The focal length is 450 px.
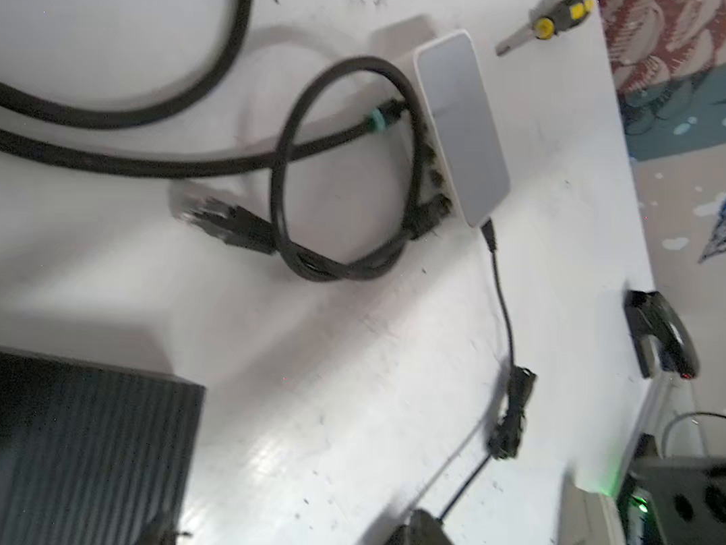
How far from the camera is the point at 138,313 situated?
0.154 m

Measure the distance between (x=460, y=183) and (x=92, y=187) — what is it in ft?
0.659

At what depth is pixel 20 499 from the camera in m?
0.104

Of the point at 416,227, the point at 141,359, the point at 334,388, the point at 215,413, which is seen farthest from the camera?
the point at 416,227

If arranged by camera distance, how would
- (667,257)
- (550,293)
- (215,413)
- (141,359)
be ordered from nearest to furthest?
(141,359), (215,413), (550,293), (667,257)

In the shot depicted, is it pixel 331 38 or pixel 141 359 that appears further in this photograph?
pixel 331 38

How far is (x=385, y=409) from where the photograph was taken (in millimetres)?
252

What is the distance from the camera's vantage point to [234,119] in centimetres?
18.9

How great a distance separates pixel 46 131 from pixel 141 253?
0.048 m

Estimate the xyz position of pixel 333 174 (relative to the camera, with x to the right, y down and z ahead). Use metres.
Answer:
(-0.017, -0.047, 0.232)

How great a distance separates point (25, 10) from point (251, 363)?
0.144 meters

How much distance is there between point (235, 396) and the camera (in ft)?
0.598

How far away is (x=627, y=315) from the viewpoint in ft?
1.820

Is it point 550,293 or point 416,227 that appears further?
point 550,293

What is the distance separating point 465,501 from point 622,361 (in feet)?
1.050

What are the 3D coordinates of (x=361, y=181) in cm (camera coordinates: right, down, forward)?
(-0.3, -4.6, 24.7)

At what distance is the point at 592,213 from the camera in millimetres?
500

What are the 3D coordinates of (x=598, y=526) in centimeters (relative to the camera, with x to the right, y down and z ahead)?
(18.1, 18.8, 39.6)

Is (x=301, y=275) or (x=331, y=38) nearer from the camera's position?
(x=301, y=275)

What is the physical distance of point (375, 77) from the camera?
26.0cm

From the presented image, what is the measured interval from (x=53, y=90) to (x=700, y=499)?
221 mm

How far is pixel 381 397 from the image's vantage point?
9.81 inches

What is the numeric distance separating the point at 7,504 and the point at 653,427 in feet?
2.134
